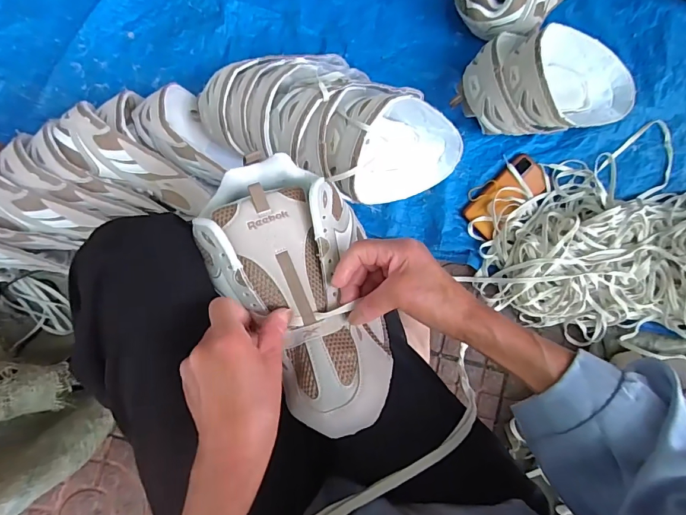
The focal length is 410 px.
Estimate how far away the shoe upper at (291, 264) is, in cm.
35.1
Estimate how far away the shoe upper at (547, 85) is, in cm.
70.4
